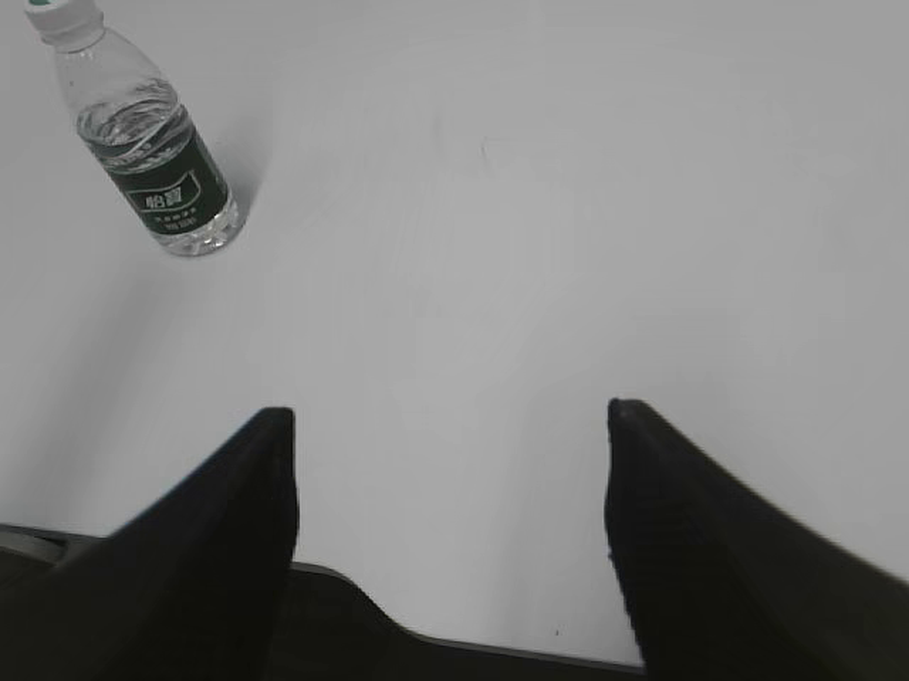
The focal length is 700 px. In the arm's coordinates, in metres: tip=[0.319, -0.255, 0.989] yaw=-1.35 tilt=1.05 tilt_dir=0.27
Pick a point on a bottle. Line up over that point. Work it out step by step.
Bottle: at (128, 112)
Spot straight below the gripper: (491, 673)
Offset right in the image ≈ -0.174 m
Offset up in the image ≈ 0.254 m
Image right, in the arm's axes = (cos(yaw), sin(yaw)) = (cos(-1.35), sin(-1.35)) = (0.219, -0.976)
Image up, in the arm's axes = (-sin(yaw), cos(yaw)) = (0.976, 0.219)
Move = offset right × image right + offset up × image up = -0.174 × (0.219, -0.976) + 0.254 × (0.976, 0.219) = (0.210, 0.225) m
New position = tip + move = (0.319, -0.255) + (0.210, 0.225) = (0.529, -0.030) m
Distance to move = √(0.210² + 0.225²) = 0.308 m
Already lined up (within 0.02 m)? 0.308 ≥ 0.02, so no
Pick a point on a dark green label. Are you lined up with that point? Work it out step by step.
Dark green label: at (178, 195)
Spot straight below the gripper: (491, 673)
Offset right in the image ≈ -0.170 m
Offset up in the image ≈ 0.251 m
Image right, in the arm's axes = (cos(yaw), sin(yaw)) = (cos(-1.35), sin(-1.35)) = (0.219, -0.976)
Image up, in the arm's axes = (-sin(yaw), cos(yaw)) = (0.976, 0.219)
Move = offset right × image right + offset up × image up = -0.170 × (0.219, -0.976) + 0.251 × (0.976, 0.219) = (0.208, 0.221) m
New position = tip + move = (0.319, -0.255) + (0.208, 0.221) = (0.527, -0.034) m
Distance to move = √(0.208² + 0.221²) = 0.303 m
Lined up (within 0.02 m)? 0.303 ≥ 0.02, so no
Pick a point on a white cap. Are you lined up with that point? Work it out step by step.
White cap: at (71, 24)
Spot straight below the gripper: (491, 673)
Offset right in the image ≈ -0.188 m
Offset up in the image ≈ 0.272 m
Image right, in the arm's axes = (cos(yaw), sin(yaw)) = (cos(-1.35), sin(-1.35)) = (0.219, -0.976)
Image up, in the arm's axes = (-sin(yaw), cos(yaw)) = (0.976, 0.219)
Move = offset right × image right + offset up × image up = -0.188 × (0.219, -0.976) + 0.272 × (0.976, 0.219) = (0.224, 0.243) m
New position = tip + move = (0.319, -0.255) + (0.224, 0.243) = (0.543, -0.012) m
Distance to move = √(0.224² + 0.243²) = 0.330 m
Lined up (within 0.02 m)? 0.330 ≥ 0.02, so no
